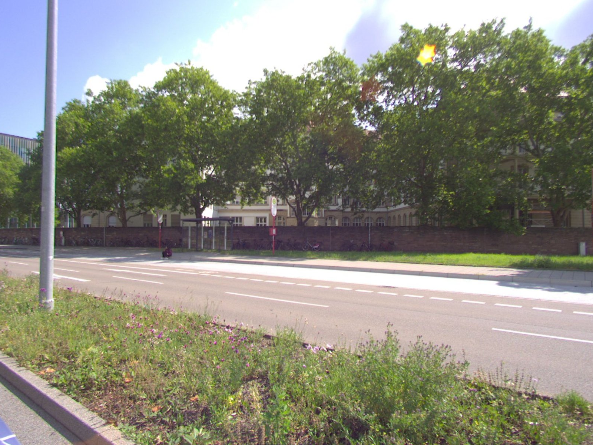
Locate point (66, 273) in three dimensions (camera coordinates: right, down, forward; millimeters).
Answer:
(-9191, 1980, 14211)

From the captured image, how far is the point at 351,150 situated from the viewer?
2796cm

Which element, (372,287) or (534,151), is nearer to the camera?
(372,287)

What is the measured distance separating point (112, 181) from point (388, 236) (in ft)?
83.1

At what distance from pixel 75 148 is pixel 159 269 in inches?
955

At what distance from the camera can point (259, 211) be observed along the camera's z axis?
67.0m

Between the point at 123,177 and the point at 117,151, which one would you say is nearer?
the point at 117,151

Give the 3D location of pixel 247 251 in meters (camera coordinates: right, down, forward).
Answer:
(-3.86, 2.23, 28.95)

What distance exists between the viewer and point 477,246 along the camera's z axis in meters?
32.9

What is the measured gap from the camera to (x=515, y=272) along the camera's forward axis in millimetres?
13813

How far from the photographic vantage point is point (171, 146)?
104 feet

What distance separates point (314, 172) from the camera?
2833 cm

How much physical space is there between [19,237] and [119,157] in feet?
95.5

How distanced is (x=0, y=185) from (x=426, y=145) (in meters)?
64.0

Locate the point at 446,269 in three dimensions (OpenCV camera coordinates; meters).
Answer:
(5.89, 1.80, 15.01)

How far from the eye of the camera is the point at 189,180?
29.7 metres

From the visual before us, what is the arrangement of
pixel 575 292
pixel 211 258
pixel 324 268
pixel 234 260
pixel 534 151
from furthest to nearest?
pixel 534 151, pixel 211 258, pixel 234 260, pixel 324 268, pixel 575 292

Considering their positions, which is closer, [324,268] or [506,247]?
[324,268]

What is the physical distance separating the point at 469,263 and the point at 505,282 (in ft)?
12.7

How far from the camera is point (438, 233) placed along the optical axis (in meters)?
33.2

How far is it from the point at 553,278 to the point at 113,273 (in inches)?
628

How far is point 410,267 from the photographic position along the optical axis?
15.9 meters

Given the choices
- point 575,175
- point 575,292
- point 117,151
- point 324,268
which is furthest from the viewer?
point 117,151
